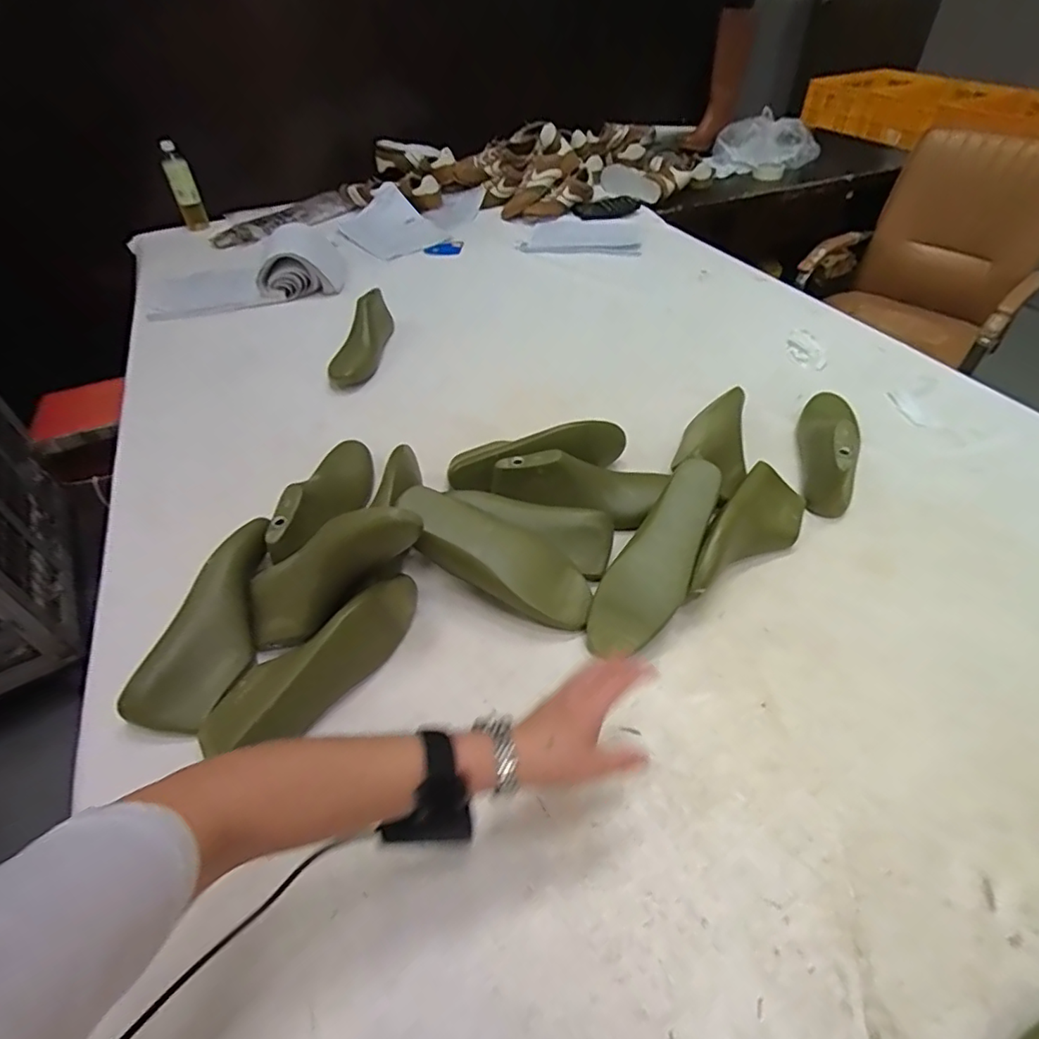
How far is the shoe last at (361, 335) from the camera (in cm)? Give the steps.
Edges: (380, 290), (336, 389)
Real size ≈ 20.0 cm
Apparent size = √((380 - 336)² + (389 - 290)²) = 108 px
Focal length ≈ 560 px
Depth = focal length · real size / apparent size = 560 · 20.0 / 108 = 103.7 cm
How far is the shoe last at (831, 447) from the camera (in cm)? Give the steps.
Edges: (827, 392), (827, 518)
Real size ≈ 17.6 cm
Apparent size = 518 - 392 = 126 px
Depth = focal length · real size / apparent size = 560 · 17.6 / 126 = 78.2 cm
